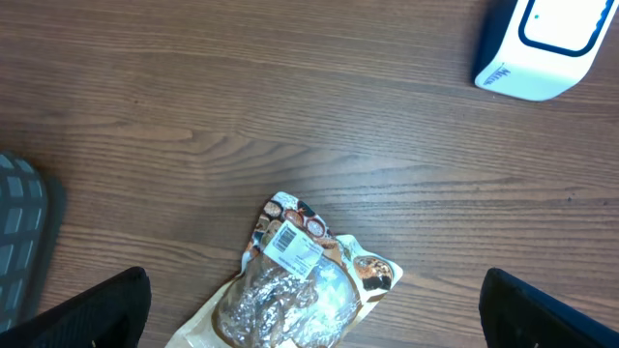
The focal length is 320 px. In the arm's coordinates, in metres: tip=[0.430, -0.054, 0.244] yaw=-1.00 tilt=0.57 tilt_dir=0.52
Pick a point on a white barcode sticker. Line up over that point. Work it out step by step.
White barcode sticker: at (293, 250)
Going straight down, the gripper lands at: (303, 233)
Gap right in the image ≈ -0.010 m
Gap up in the image ≈ -0.017 m
Image right, in the arm's axes = (cos(yaw), sin(yaw)) = (cos(-1.00), sin(-1.00)) = (0.540, -0.841)
Image up, in the arm's axes = (-sin(yaw), cos(yaw)) = (0.841, 0.540)
Move = gap right × image right + gap up × image up = -0.010 × (0.540, -0.841) + (-0.017) × (0.841, 0.540) = (-0.020, -0.001) m
Goal = tip + move = (0.430, -0.054) + (-0.020, -0.001) = (0.410, -0.055) m
Length of the move = √((-0.020)² + (-0.001)²) = 0.02002 m
Lined up before moving (within 0.02 m)? 0.02002 ≥ 0.02, so no
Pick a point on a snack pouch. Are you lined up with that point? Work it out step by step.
Snack pouch: at (310, 284)
Going straight down, the gripper lands at: (303, 233)
Gap right in the image ≈ 0.007 m
Gap up in the image ≈ -0.048 m
Image right, in the arm's axes = (cos(yaw), sin(yaw)) = (cos(-1.00), sin(-1.00)) = (0.540, -0.841)
Image up, in the arm's axes = (-sin(yaw), cos(yaw)) = (0.841, 0.540)
Move = gap right × image right + gap up × image up = 0.007 × (0.540, -0.841) + (-0.048) × (0.841, 0.540) = (-0.037, -0.032) m
Goal = tip + move = (0.430, -0.054) + (-0.037, -0.032) = (0.393, -0.086) m
Length of the move = √((-0.037)² + (-0.032)²) = 0.049 m
Lined up (within 0.02 m)? 0.049 ≥ 0.02, so no
